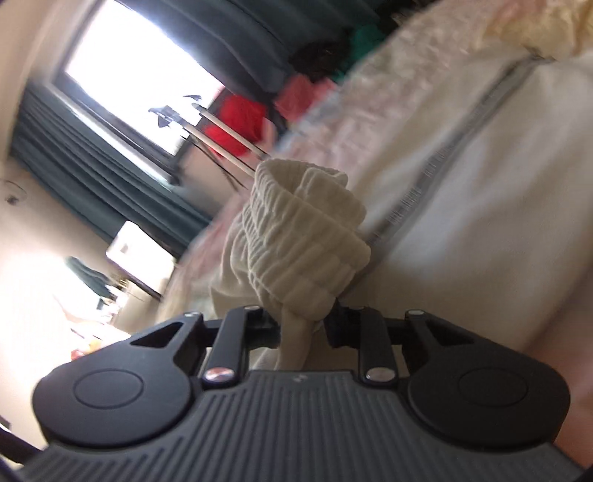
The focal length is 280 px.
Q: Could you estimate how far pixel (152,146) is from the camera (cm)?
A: About 167.7 centimeters.
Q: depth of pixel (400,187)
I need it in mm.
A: Depth: 265 millimeters.
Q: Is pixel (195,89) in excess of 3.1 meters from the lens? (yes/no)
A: No.
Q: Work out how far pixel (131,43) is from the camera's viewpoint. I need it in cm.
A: Its depth is about 119.1 centimeters.
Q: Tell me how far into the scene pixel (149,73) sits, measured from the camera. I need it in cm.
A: The depth is 135.2 centimeters.
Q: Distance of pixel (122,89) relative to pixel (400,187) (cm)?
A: Around 194.0 centimeters.
